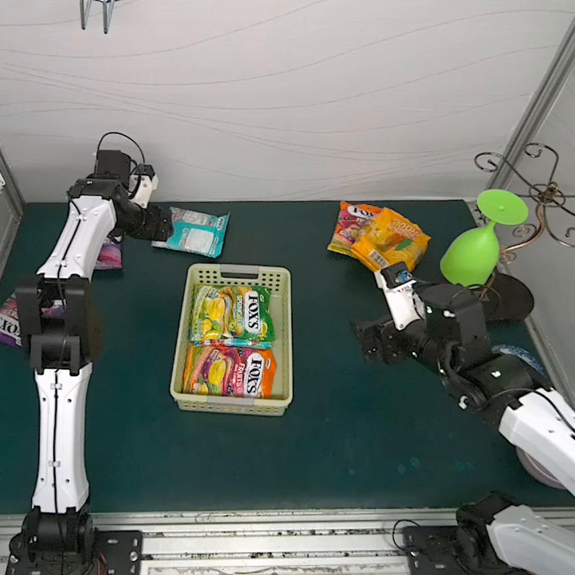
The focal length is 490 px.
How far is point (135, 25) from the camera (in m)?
0.920
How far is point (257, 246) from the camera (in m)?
1.157
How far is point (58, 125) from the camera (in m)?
1.084
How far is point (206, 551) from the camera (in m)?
0.762
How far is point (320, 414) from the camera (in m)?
0.908
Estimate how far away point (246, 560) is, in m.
0.759
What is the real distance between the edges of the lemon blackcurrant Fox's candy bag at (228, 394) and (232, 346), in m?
0.092
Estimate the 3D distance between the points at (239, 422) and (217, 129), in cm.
63.1
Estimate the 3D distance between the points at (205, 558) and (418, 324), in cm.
48.6
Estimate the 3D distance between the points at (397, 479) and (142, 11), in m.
0.938
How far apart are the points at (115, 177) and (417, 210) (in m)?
0.703
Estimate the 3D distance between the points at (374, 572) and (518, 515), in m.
0.238
